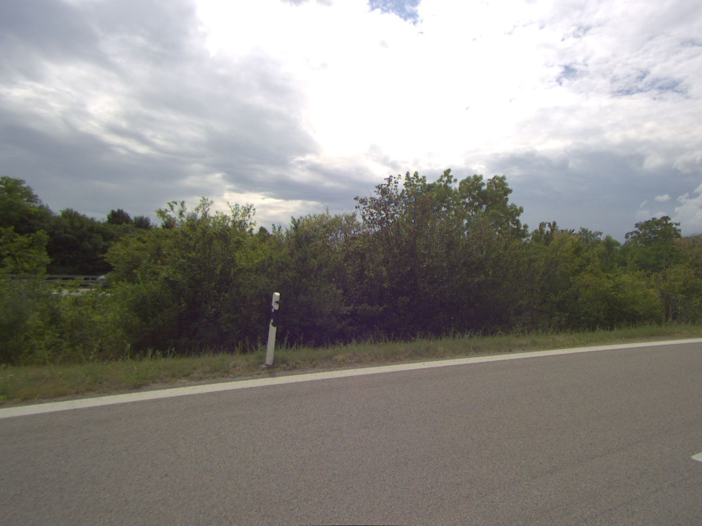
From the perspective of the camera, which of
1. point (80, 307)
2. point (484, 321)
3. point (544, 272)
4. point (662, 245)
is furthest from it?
point (662, 245)

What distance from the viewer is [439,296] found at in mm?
13333

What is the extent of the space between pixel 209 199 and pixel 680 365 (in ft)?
42.1

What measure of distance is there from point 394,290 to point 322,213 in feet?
18.1

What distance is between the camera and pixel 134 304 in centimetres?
1114

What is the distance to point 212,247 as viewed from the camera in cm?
1238

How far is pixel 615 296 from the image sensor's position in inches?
666

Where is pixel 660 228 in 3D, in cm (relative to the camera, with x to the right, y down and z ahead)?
(4697, -512, 6481)

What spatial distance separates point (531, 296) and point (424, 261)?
5.96 meters

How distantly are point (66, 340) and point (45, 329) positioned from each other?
2.07 ft

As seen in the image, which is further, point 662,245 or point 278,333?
point 662,245

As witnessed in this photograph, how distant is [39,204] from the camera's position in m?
56.7

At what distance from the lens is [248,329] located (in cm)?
1194

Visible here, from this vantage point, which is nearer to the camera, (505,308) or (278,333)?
(278,333)

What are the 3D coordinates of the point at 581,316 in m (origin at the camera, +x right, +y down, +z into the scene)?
(8.93, 2.00, 16.59)

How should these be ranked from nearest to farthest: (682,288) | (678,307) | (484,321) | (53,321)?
(53,321)
(484,321)
(678,307)
(682,288)

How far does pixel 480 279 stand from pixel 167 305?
376 inches

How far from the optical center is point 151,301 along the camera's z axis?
37.3 ft

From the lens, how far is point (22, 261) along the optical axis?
11.8m

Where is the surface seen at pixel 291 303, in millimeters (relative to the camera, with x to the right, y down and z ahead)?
(-1674, 1089, 12130)

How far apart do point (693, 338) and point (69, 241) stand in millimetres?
64605

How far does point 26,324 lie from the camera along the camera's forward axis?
1047 centimetres

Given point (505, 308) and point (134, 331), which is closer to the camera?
point (134, 331)
